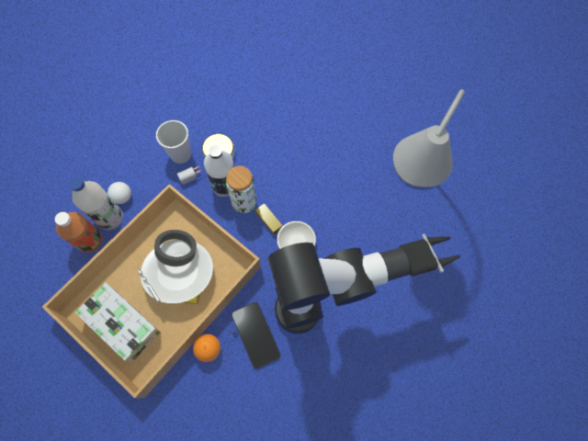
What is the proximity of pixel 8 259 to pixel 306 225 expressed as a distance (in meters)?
0.750

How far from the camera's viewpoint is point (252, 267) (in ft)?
3.571

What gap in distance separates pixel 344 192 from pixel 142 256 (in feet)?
1.800

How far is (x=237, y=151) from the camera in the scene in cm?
127.5

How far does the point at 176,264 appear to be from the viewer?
108.1cm

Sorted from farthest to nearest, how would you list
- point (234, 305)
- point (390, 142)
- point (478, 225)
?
point (390, 142) > point (478, 225) > point (234, 305)

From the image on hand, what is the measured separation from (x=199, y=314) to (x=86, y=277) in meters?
0.284

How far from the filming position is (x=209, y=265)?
1119 mm

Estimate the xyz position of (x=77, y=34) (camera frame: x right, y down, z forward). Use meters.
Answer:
(-0.660, -0.567, 1.406)

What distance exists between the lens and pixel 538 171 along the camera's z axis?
127.3 centimetres

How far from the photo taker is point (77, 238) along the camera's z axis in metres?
1.072

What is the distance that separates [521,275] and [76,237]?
108.7 centimetres

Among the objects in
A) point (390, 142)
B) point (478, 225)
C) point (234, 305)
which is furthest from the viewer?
point (390, 142)

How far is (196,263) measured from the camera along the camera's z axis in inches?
44.59

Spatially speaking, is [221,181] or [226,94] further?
[226,94]

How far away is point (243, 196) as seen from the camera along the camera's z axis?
1105mm

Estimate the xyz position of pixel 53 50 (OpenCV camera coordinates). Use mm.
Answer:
(-721, -511, 1384)

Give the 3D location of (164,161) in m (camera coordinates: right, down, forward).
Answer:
(-0.353, -0.162, 1.260)

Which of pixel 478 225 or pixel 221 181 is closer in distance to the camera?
pixel 221 181

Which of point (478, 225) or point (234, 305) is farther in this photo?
point (478, 225)

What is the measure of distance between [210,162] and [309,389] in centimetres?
57.4

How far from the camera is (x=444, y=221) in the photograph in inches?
47.78

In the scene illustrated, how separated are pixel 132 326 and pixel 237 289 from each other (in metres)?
0.249
